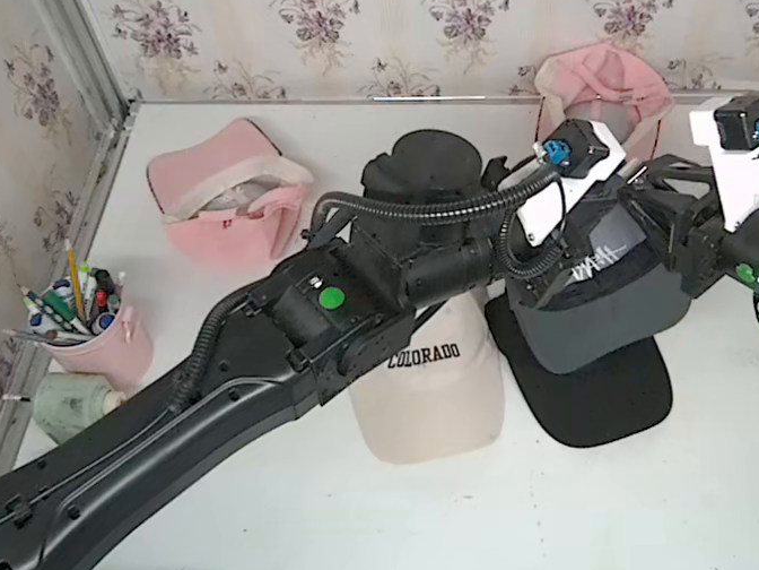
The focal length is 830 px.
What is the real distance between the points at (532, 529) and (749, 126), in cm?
51.1
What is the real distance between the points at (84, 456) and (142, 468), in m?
0.03
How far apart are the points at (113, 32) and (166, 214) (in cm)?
31.1
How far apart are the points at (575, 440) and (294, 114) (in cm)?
64.2
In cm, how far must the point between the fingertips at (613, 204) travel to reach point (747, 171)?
11.8
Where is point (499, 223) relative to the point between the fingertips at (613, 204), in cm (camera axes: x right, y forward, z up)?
-9.3, -8.3, -1.1
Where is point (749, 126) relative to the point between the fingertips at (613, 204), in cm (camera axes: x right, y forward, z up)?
7.6, -10.2, 5.5
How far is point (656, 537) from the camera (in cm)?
85.3
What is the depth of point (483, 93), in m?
1.27
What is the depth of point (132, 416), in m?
0.44
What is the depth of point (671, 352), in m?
0.99
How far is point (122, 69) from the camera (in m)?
1.23
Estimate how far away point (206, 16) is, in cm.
116.9
